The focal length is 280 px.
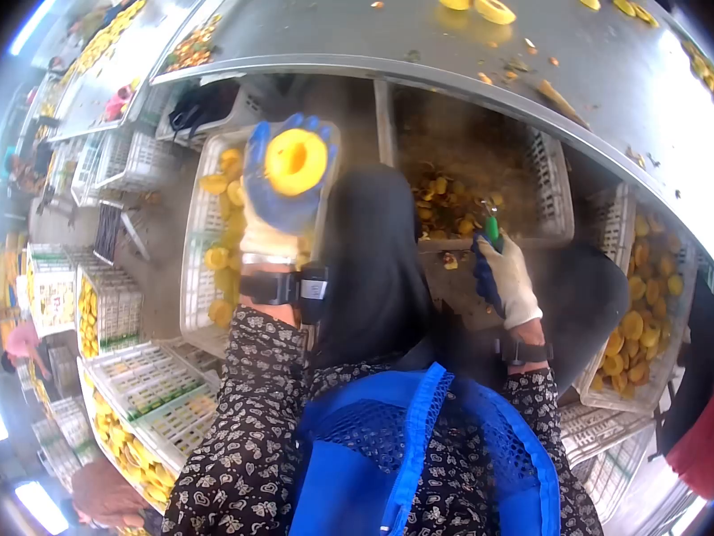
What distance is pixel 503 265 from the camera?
0.30 m

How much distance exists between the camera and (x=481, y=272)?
337mm

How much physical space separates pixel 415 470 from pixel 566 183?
0.52 m

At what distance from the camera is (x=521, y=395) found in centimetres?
26.0

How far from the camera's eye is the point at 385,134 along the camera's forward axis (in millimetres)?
461

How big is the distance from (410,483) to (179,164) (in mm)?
1216

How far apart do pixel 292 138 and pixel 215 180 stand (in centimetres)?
44.0

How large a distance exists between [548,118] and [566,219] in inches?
9.02

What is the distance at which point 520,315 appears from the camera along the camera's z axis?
28.2 cm

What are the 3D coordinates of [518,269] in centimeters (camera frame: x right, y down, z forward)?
(19.9, 0.0, 29.8)

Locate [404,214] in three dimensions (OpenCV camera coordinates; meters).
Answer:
(0.059, -0.066, 0.329)

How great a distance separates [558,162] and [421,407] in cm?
49.6

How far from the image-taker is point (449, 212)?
59.1 cm

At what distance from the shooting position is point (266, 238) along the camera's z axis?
0.28 metres

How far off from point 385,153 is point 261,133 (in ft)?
0.84

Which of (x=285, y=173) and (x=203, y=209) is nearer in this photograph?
(x=285, y=173)

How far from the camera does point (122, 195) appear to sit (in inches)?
40.58

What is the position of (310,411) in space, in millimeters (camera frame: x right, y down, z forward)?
(-54, 164, 282)

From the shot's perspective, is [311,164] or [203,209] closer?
[311,164]

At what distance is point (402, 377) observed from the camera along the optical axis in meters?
0.25
